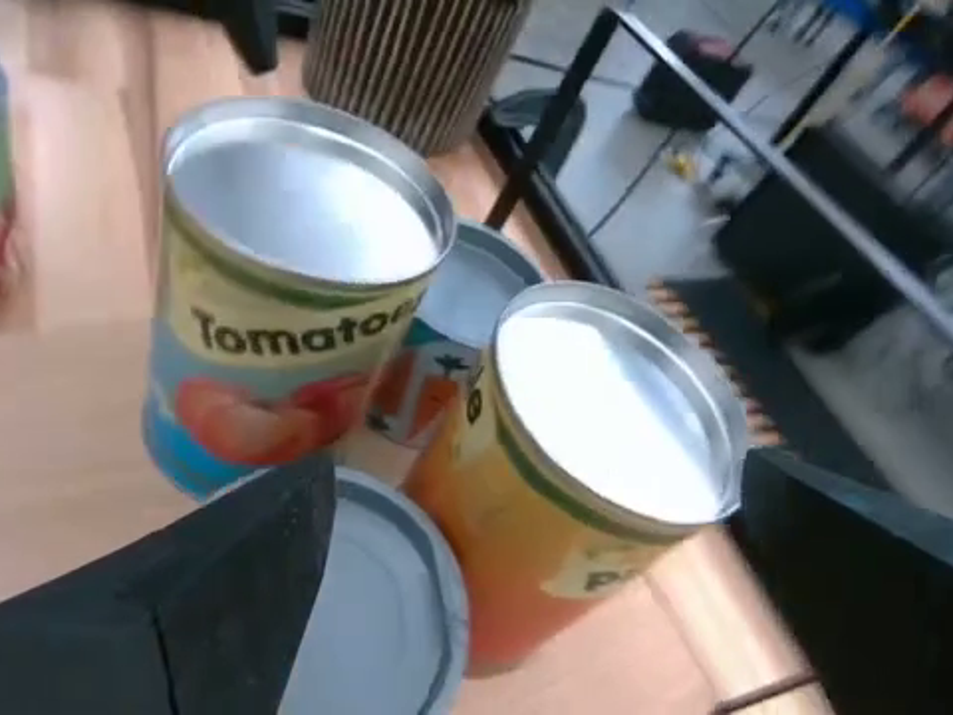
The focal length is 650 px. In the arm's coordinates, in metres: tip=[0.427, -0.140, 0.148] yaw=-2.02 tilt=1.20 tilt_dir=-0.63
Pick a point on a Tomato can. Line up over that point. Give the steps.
Tomato can: at (304, 205)
Spot straight below the gripper: (430, 612)
Error right in the image ≈ -0.054 m
Error up in the image ≈ 0.065 m
Image right, in the arm's axes = (cos(yaw), sin(yaw)) = (cos(-2.02), sin(-2.02)) = (-0.434, -0.901)
Image up, in the arm's axes = (-sin(yaw), cos(yaw)) = (0.901, -0.434)
Move = error right · image right + error up · image up = -0.054 · (-0.434, -0.901) + 0.065 · (0.901, -0.434) = (0.082, 0.020) m
Target = tip + move = (0.427, -0.140) + (0.082, 0.020) = (0.509, -0.120) m
Distance to move = √(0.082² + 0.020²) = 0.084 m
Lined up to begin with (within 0.02 m)? 0.084 ≥ 0.02, so no
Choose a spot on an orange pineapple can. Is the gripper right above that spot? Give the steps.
Orange pineapple can: at (578, 467)
Spot straight below the gripper: (430, 612)
Error right in the image ≈ 0.015 m
Error up in the image ≈ 0.014 m
Image right, in the arm's axes = (cos(yaw), sin(yaw)) = (cos(-2.02), sin(-2.02)) = (-0.434, -0.901)
Image up, in the arm's axes = (-sin(yaw), cos(yaw)) = (0.901, -0.434)
Move = error right · image right + error up · image up = 0.015 · (-0.434, -0.901) + 0.014 · (0.901, -0.434) = (0.006, -0.020) m
Target = tip + move = (0.427, -0.140) + (0.006, -0.020) = (0.433, -0.160) m
Distance to move = √(0.006² + (-0.020)²) = 0.021 m
Lined up (within 0.02 m)? 0.021 ≥ 0.02, so no
